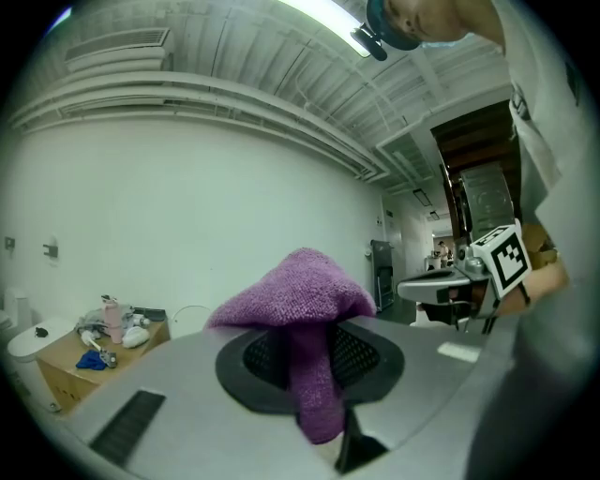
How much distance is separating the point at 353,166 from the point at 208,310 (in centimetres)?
255.1

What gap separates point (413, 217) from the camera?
3795mm

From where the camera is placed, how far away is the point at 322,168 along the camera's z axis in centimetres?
186.2

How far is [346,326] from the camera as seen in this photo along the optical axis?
7.6 centimetres

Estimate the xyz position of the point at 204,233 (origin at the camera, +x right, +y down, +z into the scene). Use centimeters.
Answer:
(-80.8, -3.9, 107.1)

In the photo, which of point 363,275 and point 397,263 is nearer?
point 363,275

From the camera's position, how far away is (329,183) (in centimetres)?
189.4

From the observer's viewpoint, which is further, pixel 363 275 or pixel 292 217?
pixel 363 275

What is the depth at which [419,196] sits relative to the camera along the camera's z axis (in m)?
2.708

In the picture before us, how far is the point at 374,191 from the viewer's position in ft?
8.360

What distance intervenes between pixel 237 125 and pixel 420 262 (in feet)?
18.239

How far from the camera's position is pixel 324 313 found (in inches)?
2.96

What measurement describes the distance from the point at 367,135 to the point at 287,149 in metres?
1.211

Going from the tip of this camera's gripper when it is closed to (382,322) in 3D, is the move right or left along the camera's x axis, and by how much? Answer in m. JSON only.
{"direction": "right", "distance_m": 0.042}

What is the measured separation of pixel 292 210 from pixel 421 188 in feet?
9.972

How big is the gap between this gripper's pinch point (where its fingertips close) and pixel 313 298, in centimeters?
3.8

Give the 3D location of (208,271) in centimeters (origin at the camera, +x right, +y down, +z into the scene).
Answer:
(-76.6, 27.6, 105.2)

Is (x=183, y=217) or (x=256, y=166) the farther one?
(x=256, y=166)

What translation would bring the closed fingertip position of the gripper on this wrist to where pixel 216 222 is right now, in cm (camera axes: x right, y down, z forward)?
(-74.1, -19.2, 101.9)

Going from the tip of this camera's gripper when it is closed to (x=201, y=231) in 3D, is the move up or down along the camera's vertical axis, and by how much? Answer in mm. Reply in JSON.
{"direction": "up", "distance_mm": 116}

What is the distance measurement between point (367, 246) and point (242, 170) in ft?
6.732

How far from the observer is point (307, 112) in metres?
1.134

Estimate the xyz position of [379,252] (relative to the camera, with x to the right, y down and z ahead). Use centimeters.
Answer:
(121.8, 21.9, 201.9)

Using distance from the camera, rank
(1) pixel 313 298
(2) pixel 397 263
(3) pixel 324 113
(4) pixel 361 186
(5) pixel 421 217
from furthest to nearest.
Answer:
(5) pixel 421 217 > (2) pixel 397 263 > (4) pixel 361 186 > (3) pixel 324 113 > (1) pixel 313 298

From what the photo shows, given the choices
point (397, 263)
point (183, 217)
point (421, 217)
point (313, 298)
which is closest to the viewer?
point (313, 298)

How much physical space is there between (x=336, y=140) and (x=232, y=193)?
139.5 centimetres

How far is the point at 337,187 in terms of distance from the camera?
1.961 m
